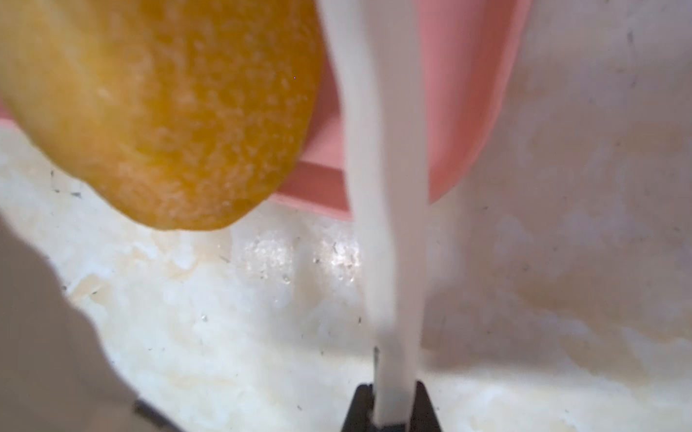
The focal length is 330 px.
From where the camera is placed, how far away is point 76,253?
0.463 feet

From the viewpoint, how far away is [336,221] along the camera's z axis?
10.6cm

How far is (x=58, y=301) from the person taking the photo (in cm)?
15.2

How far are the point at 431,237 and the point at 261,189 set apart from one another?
0.051 meters

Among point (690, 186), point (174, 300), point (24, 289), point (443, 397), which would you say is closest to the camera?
point (690, 186)

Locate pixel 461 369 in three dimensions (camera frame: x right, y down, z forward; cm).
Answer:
(4.0, 5.0, 10.8)

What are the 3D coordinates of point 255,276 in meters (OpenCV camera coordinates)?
(-0.031, 0.020, 0.121)

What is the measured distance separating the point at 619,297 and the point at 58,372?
0.754 feet

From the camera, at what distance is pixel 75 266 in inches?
5.64

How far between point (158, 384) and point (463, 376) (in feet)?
0.422

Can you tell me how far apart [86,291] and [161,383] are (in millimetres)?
47

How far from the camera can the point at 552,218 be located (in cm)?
8.7

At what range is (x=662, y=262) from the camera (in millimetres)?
82

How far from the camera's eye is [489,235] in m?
0.093

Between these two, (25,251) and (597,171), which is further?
(25,251)

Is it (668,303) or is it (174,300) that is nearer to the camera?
(668,303)

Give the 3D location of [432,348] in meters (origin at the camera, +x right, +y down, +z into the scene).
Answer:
(0.030, 0.042, 0.109)

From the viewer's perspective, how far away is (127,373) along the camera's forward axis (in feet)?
0.505

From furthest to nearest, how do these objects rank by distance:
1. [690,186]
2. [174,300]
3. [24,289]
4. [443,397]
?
[24,289] → [174,300] → [443,397] → [690,186]

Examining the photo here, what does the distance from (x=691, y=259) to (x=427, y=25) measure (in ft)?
0.305

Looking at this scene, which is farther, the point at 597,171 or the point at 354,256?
the point at 354,256

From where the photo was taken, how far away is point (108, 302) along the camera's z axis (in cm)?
14.4

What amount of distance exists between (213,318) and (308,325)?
39mm
